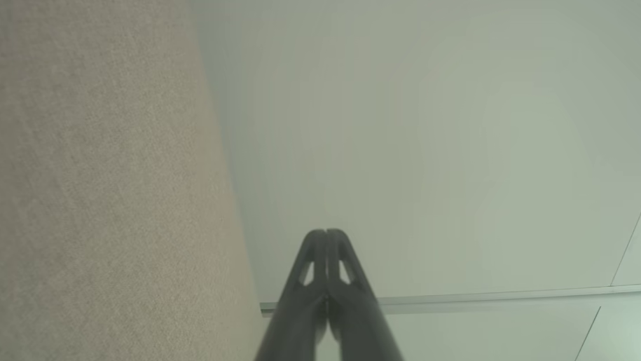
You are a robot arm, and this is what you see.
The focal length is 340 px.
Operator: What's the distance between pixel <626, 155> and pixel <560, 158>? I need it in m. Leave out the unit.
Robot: 0.115
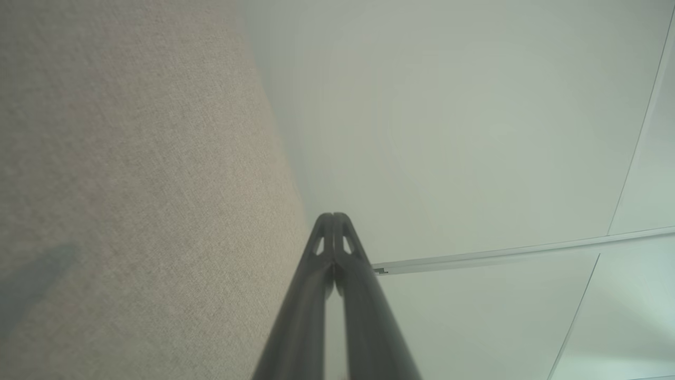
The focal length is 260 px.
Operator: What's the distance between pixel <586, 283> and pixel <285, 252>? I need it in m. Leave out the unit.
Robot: 0.930
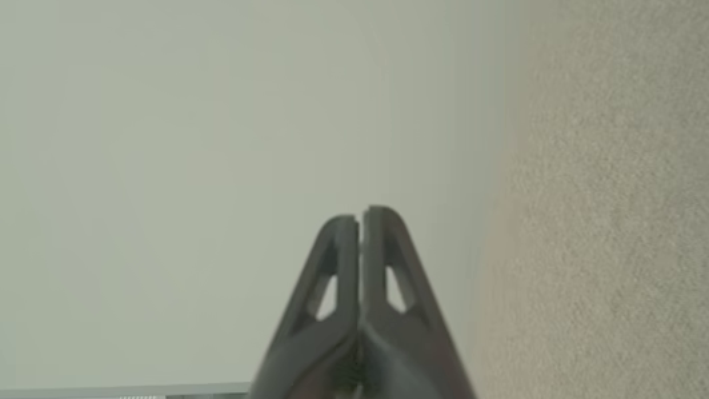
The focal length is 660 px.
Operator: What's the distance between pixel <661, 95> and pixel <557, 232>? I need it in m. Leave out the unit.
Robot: 0.116
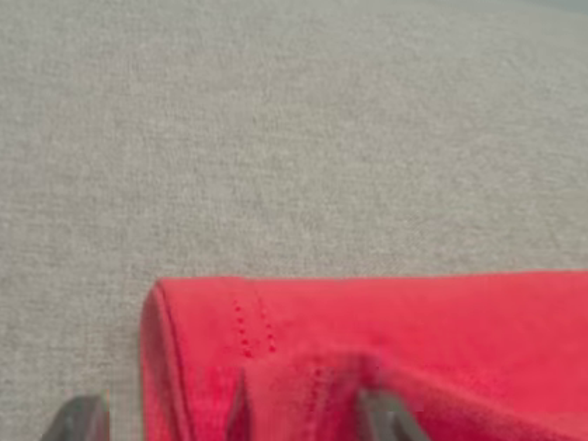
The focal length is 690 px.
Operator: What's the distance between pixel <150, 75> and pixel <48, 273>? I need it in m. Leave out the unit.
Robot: 0.091
